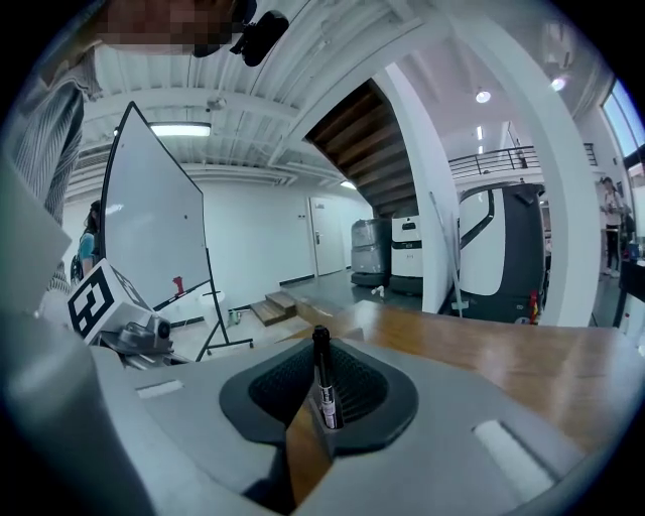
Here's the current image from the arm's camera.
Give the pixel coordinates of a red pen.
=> Can't see any red pen
Where in the image can you see the black pen?
=> (320,379)
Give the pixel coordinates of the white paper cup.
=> Not visible
